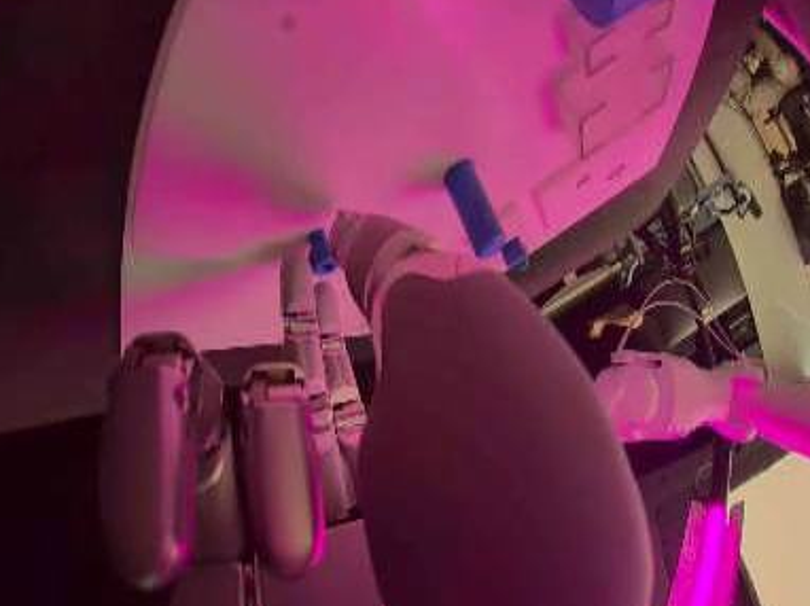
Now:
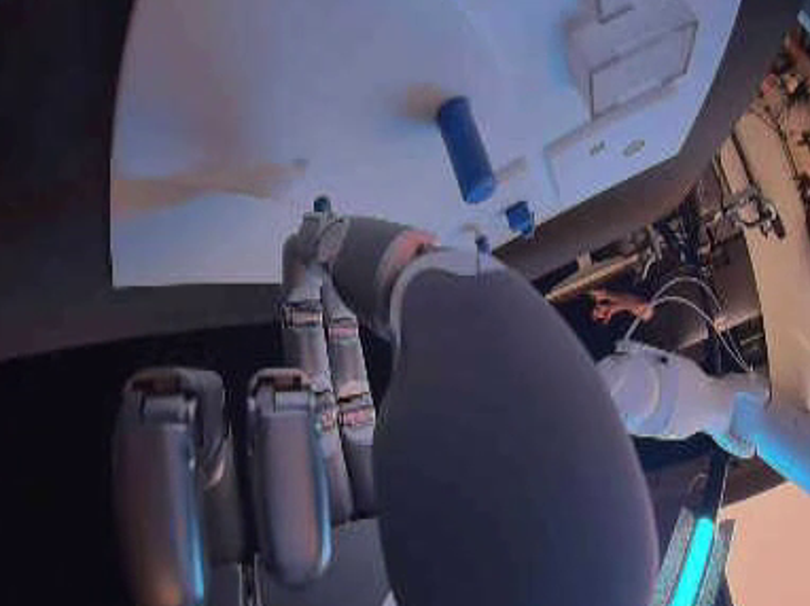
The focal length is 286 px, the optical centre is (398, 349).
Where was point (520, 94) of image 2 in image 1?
[515, 146]
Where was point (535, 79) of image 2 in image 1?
[528, 131]
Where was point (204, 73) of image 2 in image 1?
[229, 151]
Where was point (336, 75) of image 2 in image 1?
[354, 148]
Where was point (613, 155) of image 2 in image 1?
[598, 182]
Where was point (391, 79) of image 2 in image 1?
[403, 148]
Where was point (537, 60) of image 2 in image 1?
[531, 114]
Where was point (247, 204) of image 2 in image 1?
[263, 273]
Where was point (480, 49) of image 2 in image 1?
[482, 113]
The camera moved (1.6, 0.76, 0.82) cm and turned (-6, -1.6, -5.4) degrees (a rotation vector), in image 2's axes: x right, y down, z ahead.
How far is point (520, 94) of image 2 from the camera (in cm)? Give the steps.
Same point in image 1: (515, 146)
Lens distortion: too large to triangulate
Estimated depth ≈ 12.3 cm
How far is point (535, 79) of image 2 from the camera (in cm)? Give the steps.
Same point in image 1: (528, 131)
Lens distortion: too large to triangulate
Estimated depth ≈ 11.4 cm
